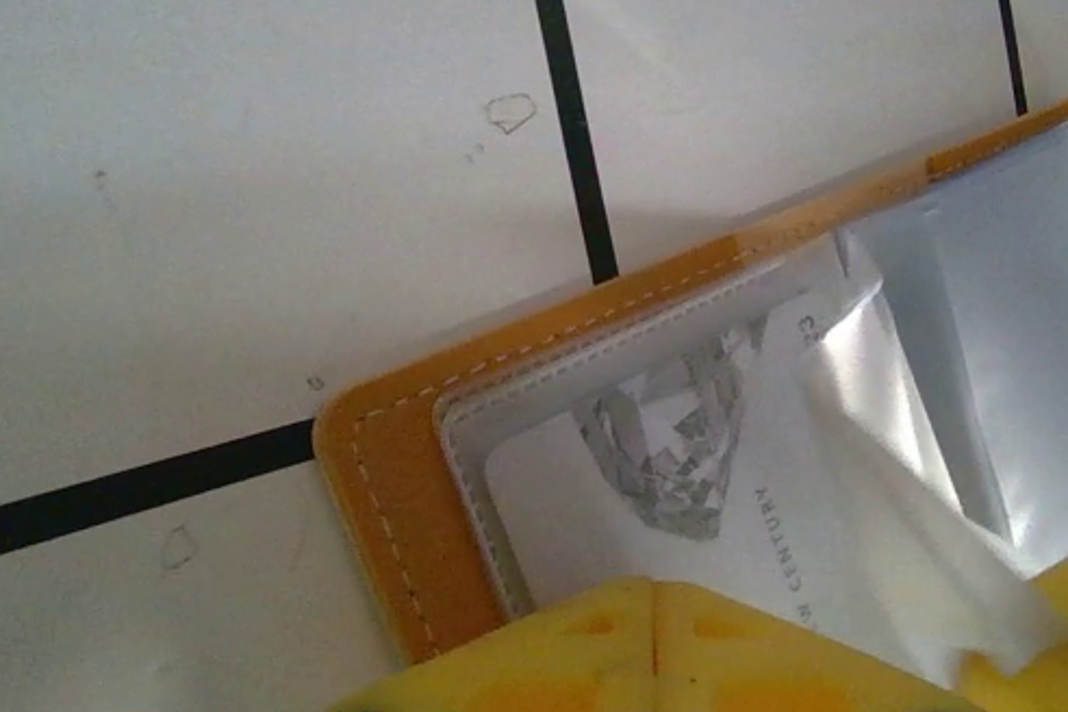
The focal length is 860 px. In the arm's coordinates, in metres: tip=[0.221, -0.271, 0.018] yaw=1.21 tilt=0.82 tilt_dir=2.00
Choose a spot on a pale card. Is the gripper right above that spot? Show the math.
Pale card: pixel (593, 493)
Spot straight below the gripper: (593, 606)
Error right in the picture ≈ -0.003 m
Error up in the picture ≈ 0.014 m
Picture right, in the arm's axes = (cos(yaw), sin(yaw)) = (cos(1.21), sin(1.21)) = (0.353, 0.936)
Picture up, in the arm's axes = (-sin(yaw), cos(yaw)) = (-0.936, 0.353)
Move = error right × picture right + error up × picture up = -0.003 × (0.353, 0.936) + 0.014 × (-0.936, 0.353) = (-0.014, 0.002) m
Goal = tip + move = (0.221, -0.271) + (-0.014, 0.002) = (0.207, -0.269) m
Length of the move = √((-0.014)² + 0.002²) = 0.014 m
Lined up (within 0.02 m)? 0.014 < 0.02, so yes
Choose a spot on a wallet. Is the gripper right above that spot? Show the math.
Wallet: pixel (387, 482)
Spot straight below the gripper: (593, 606)
Error right in the picture ≈ -0.026 m
Error up in the picture ≈ 0.016 m
Picture right, in the arm's axes = (cos(yaw), sin(yaw)) = (cos(1.21), sin(1.21)) = (0.353, 0.936)
Picture up, in the arm's axes = (-sin(yaw), cos(yaw)) = (-0.936, 0.353)
Move = error right × picture right + error up × picture up = -0.026 × (0.353, 0.936) + 0.016 × (-0.936, 0.353) = (-0.024, -0.019) m
Goal = tip + move = (0.221, -0.271) + (-0.024, -0.019) = (0.197, -0.290) m
Length of the move = √((-0.024)² + (-0.019)²) = 0.031 m
Lined up (within 0.02 m)? 0.031 ≥ 0.02, so no
